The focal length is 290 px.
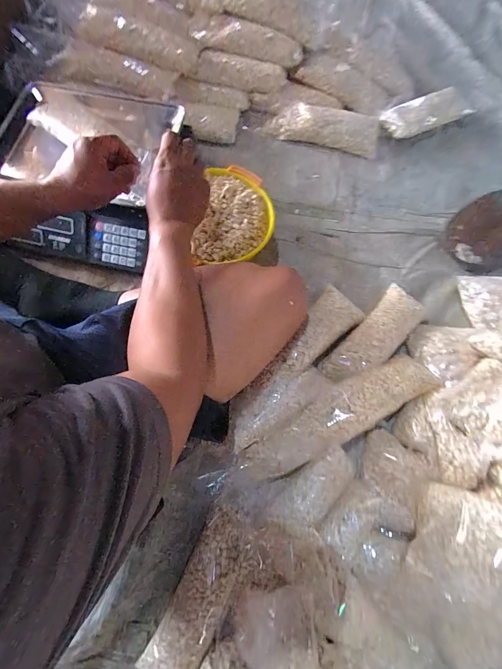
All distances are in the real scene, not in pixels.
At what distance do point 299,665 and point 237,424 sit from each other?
0.314 metres

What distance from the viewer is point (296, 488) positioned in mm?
459

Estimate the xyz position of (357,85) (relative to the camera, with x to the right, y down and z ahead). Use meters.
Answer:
(0.249, -0.582, 0.684)

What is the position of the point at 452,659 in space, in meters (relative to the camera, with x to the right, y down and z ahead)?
(0.282, 0.454, 0.409)

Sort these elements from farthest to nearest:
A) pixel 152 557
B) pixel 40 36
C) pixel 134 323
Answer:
pixel 40 36
pixel 152 557
pixel 134 323

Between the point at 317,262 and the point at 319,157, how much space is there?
10.53 inches

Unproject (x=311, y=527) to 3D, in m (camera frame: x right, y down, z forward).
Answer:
(0.090, 0.288, 0.437)

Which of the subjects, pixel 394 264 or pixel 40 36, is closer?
pixel 394 264

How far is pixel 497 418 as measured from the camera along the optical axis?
0.443 m

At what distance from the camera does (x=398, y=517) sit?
1.519 feet

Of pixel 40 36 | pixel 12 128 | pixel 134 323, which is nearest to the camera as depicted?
pixel 134 323

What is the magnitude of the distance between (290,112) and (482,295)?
0.579m

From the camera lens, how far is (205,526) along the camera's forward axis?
0.460 metres

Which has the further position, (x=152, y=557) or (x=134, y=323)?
(x=152, y=557)

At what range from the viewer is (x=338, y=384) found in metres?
0.491

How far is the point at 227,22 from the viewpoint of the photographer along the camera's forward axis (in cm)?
65.3

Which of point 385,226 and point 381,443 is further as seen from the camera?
point 385,226

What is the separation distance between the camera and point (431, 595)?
40.4 cm

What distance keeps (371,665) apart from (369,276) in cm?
60.1

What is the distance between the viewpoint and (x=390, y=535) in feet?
1.528

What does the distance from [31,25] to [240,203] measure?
0.687 metres

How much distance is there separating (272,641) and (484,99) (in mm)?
1156

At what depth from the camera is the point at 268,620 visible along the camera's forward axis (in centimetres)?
40.6
